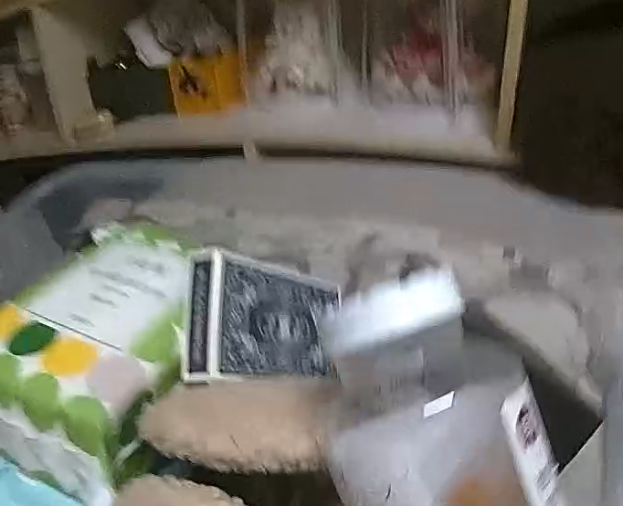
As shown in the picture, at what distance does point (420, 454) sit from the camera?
0.141 metres

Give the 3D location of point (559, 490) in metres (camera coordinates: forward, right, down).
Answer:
(0.145, 0.073, 0.070)

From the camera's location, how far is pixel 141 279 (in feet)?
0.901

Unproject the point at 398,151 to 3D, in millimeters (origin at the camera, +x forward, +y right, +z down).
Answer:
(709, 105, -131)

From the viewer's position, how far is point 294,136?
0.756 meters

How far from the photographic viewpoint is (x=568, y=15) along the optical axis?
0.681m

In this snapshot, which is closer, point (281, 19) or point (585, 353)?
point (585, 353)

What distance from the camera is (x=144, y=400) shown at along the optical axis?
0.221 m

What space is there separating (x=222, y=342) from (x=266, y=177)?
0.494m

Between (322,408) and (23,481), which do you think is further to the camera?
(23,481)

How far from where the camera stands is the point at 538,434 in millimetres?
147

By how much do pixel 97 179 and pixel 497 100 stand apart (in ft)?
1.684

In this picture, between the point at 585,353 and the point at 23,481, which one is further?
the point at 585,353

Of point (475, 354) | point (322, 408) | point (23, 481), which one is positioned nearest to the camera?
point (475, 354)

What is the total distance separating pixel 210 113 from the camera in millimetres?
850

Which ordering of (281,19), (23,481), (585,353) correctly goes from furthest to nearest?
(281,19) → (585,353) → (23,481)

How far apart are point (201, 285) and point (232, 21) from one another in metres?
0.660

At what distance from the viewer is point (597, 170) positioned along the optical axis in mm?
547

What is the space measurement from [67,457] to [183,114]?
2.399 feet

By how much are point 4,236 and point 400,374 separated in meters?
0.295

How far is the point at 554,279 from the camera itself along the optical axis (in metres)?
0.454

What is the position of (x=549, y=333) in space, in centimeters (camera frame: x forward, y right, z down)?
(42.3, 19.1, 6.2)

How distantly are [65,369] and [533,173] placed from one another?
551mm
